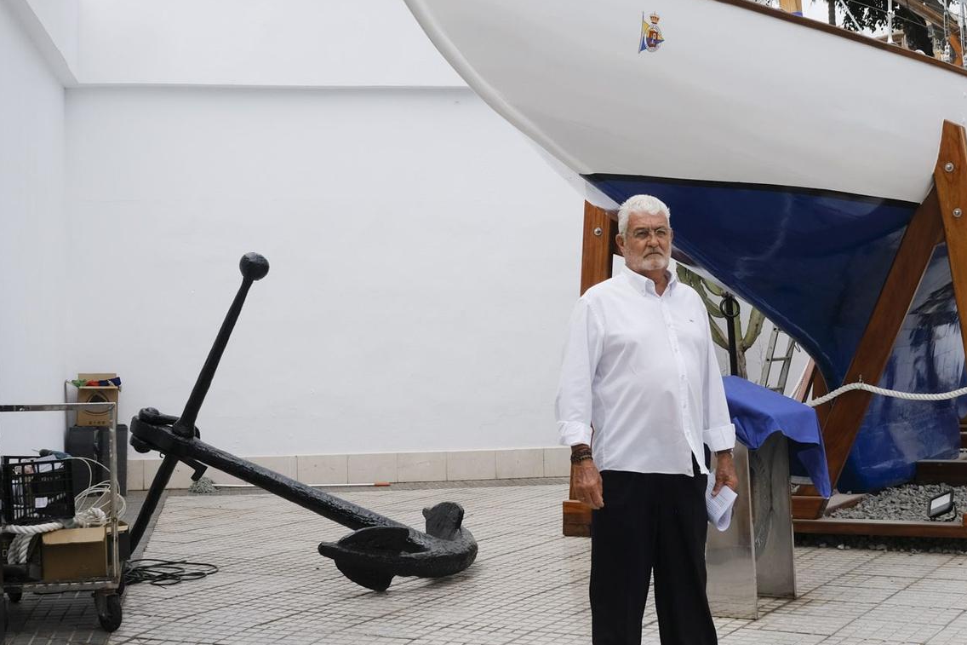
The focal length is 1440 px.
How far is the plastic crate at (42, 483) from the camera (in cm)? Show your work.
Opposite edges: (0, 488), (76, 489)
Actual span ≈ 31.4 cm
Apparent span = √((76 - 0)² + (489 - 488)²) = 76 px
Distance from the camera = focal length · actual span / apparent span = 1440 · 31.4 / 76 = 594.9 cm
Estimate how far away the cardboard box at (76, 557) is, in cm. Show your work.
Opposite edges: (40, 553), (121, 553)
Actual span ≈ 32.7 cm
Apparent span = 121 - 40 = 81 px
Distance from the camera = focal length · actual span / apparent span = 1440 · 32.7 / 81 = 581.3 cm
